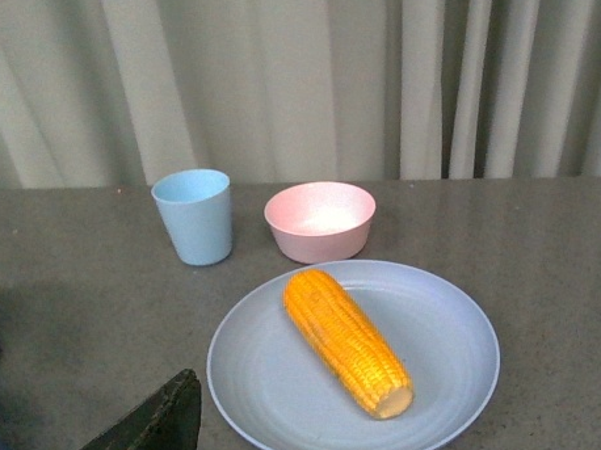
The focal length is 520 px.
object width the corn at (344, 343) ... 5 centimetres.
